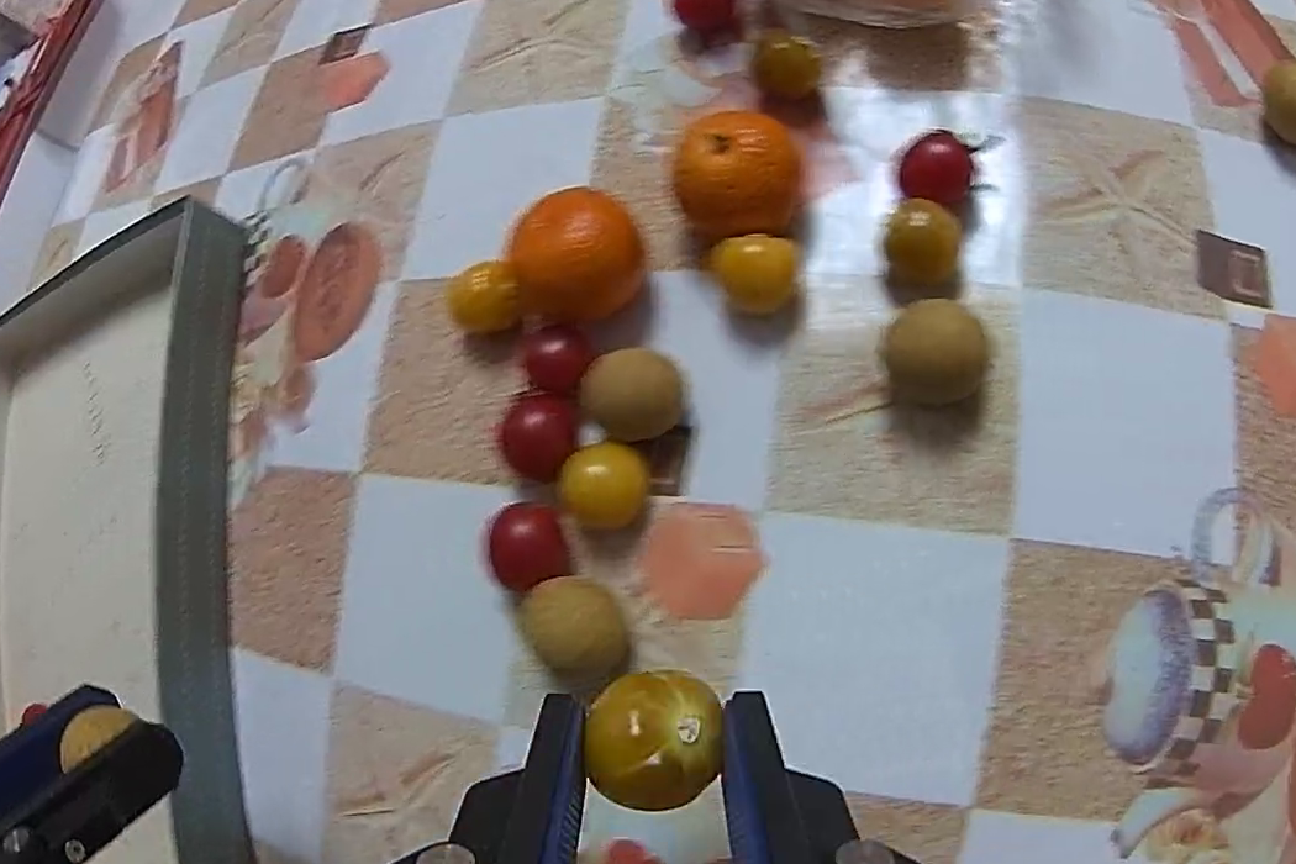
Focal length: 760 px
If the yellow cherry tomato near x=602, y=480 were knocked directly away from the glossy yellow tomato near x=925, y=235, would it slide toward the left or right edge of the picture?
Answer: left
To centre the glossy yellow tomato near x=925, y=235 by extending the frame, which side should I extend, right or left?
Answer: right
